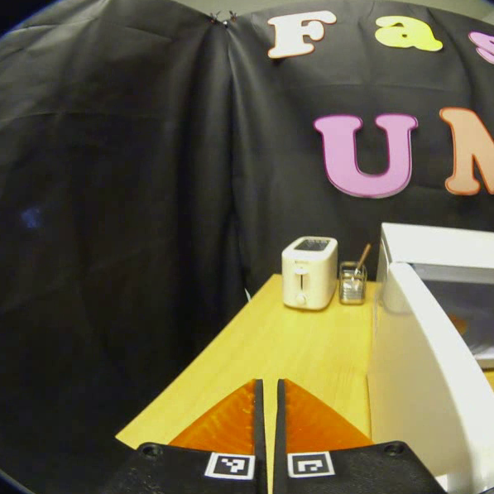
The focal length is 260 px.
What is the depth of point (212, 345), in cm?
54.4
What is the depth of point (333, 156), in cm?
72.6
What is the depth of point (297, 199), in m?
0.818
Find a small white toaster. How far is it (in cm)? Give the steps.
Pixel: (309, 255)
Endpoints: (282, 273), (336, 273)
Span in the image = 336 − 282 = 54 px
Real span ≈ 13.9 cm
Distance = focal length × real span ÷ span in the image = 260 × 13.9 ÷ 54 = 66.9 cm
